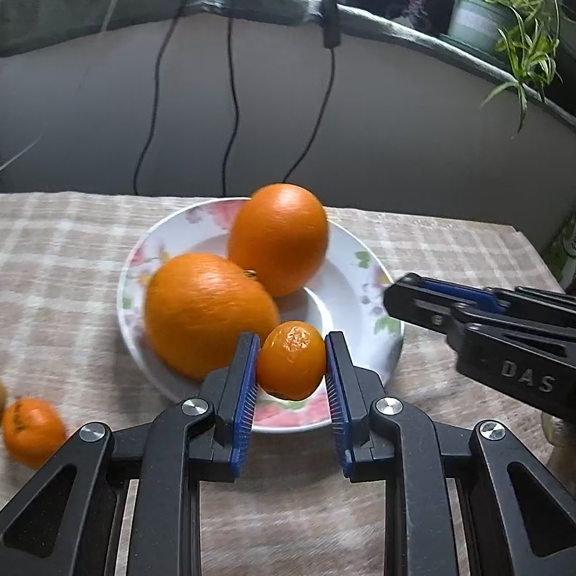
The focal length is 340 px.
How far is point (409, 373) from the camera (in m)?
0.221
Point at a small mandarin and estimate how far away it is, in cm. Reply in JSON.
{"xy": [291, 367], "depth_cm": 10.6}
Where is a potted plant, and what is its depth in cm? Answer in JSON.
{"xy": [505, 18], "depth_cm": 35.0}
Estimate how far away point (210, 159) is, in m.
0.422
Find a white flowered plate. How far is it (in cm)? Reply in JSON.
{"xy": [370, 284], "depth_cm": 23.7}
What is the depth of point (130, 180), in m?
0.423
